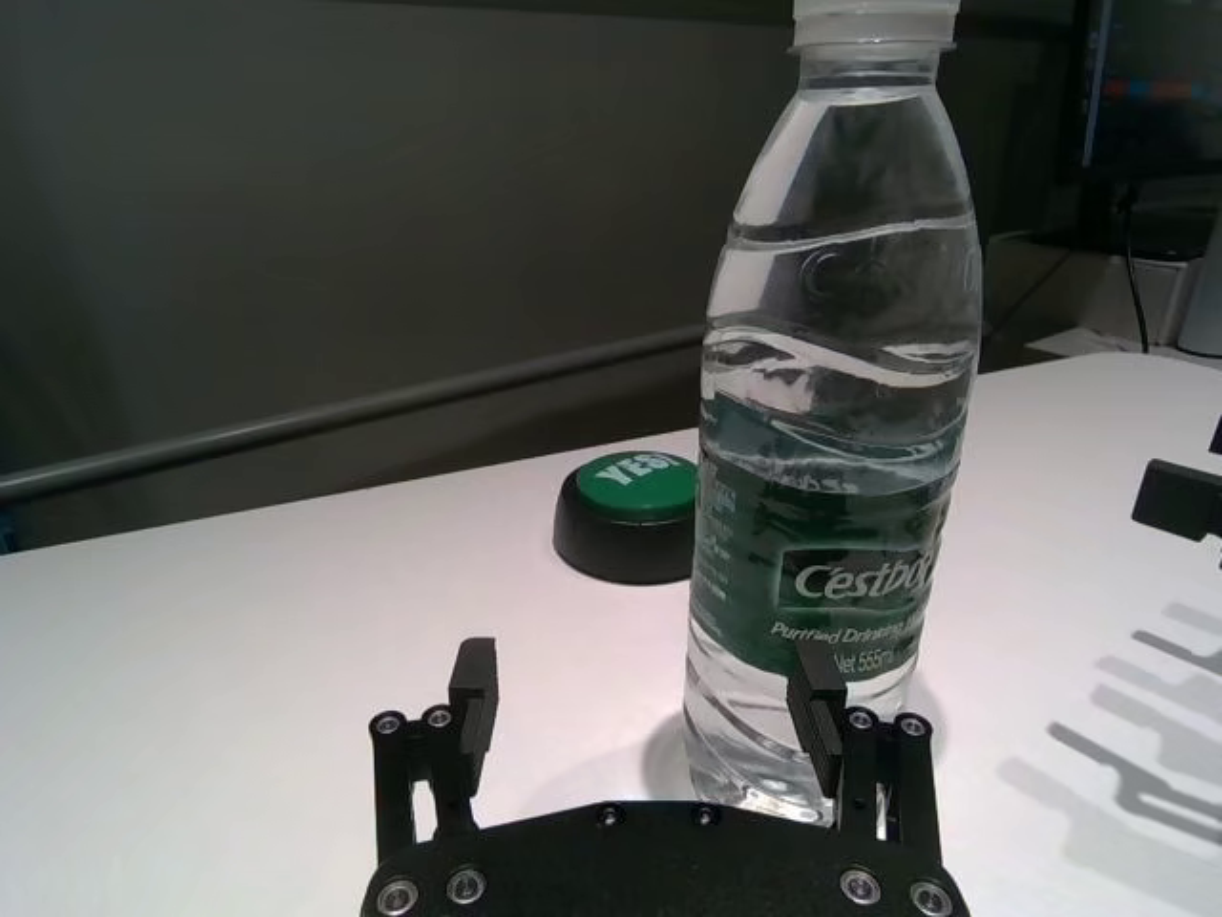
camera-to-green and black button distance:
35 cm
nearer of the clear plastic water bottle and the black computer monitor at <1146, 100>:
the clear plastic water bottle
